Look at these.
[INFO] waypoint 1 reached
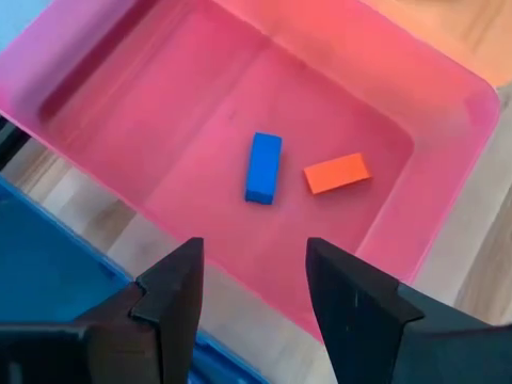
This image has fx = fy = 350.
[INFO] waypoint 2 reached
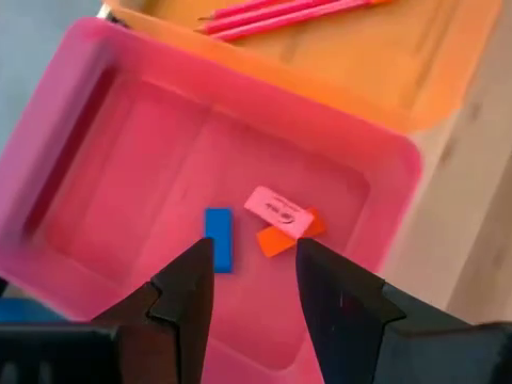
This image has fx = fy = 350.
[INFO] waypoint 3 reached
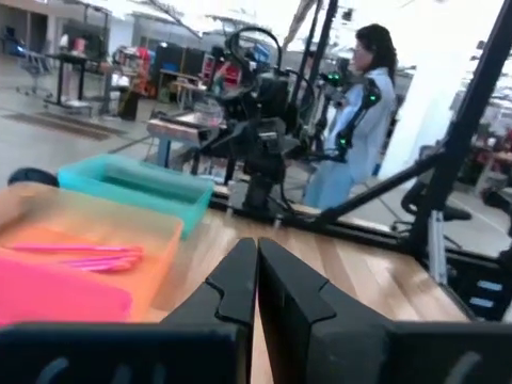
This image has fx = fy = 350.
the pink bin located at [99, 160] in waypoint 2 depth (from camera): 0.29 m
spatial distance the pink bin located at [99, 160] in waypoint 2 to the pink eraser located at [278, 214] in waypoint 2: 0.16 m
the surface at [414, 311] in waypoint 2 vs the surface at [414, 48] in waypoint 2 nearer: the surface at [414, 311] in waypoint 2
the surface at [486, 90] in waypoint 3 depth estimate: 0.68 m
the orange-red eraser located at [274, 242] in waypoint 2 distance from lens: 0.26 m
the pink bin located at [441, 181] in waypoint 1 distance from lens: 0.23 m
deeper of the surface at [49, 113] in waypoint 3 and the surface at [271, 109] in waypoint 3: the surface at [49, 113] in waypoint 3
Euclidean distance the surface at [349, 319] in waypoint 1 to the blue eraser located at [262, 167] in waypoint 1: 0.17 m
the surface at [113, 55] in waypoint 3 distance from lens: 4.57 m
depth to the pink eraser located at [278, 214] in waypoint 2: 0.26 m
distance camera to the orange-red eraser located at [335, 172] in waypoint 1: 0.25 m
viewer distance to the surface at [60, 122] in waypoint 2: 0.26 m
